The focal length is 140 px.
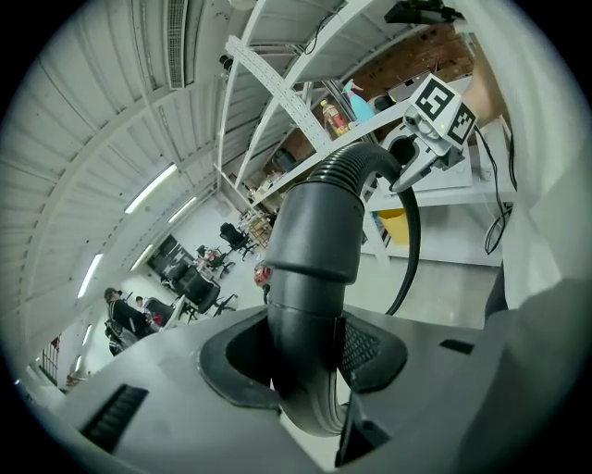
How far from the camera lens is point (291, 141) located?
5.173 feet

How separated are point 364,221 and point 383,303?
615 millimetres

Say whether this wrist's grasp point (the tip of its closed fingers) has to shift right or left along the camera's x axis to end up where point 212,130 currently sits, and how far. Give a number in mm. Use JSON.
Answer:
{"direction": "left", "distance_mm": 1910}

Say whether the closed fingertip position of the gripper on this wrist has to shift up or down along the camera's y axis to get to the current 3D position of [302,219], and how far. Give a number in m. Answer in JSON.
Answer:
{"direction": "up", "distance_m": 0.064}

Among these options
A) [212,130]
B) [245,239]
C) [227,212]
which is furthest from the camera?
[227,212]

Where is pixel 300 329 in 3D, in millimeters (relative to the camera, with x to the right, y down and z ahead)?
(0, 53, 73)

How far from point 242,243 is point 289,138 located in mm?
3014

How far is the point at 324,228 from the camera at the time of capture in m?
0.08

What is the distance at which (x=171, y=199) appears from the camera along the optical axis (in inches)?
132.67

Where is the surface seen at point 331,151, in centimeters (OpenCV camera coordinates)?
(17.0, -46.9, 69.2)

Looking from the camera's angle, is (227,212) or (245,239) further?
(227,212)

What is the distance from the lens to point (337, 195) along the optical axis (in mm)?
87

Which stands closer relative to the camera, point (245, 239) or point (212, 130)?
point (212, 130)

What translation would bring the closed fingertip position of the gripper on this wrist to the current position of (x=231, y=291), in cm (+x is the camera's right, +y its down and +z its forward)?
(-147.5, 110.5, 261.2)

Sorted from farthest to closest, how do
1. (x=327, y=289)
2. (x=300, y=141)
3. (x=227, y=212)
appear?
(x=227, y=212) > (x=300, y=141) > (x=327, y=289)

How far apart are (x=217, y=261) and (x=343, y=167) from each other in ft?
15.28

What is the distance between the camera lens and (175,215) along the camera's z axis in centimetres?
365.7

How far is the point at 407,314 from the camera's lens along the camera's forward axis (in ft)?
2.35

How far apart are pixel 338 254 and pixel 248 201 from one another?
2.54 metres

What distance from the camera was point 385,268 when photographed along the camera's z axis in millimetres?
1096

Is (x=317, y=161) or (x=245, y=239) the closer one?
(x=317, y=161)

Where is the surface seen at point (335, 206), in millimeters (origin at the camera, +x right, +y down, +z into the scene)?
(22, -19, 86)

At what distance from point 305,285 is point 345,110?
0.89 metres

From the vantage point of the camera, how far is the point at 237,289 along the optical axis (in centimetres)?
261.5

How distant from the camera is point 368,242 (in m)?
1.16

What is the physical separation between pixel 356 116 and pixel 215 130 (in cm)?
340.4

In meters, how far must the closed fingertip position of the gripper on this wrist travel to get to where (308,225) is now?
0.07
